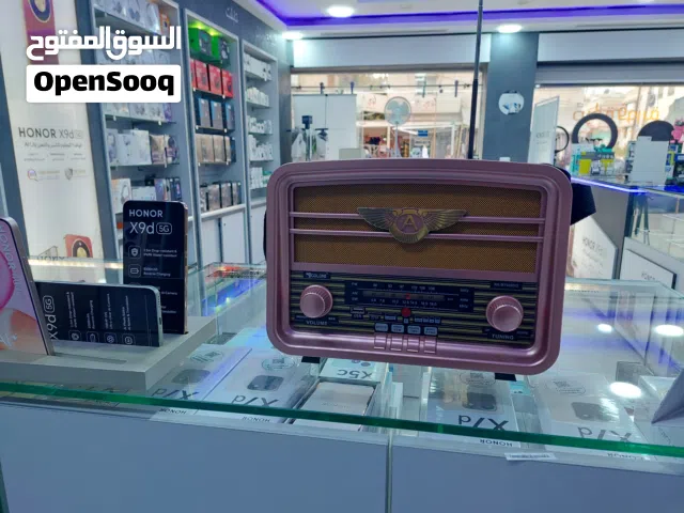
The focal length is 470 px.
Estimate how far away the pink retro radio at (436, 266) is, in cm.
54.1
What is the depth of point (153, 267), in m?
0.548
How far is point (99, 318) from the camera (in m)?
0.512
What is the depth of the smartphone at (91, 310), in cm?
51.6
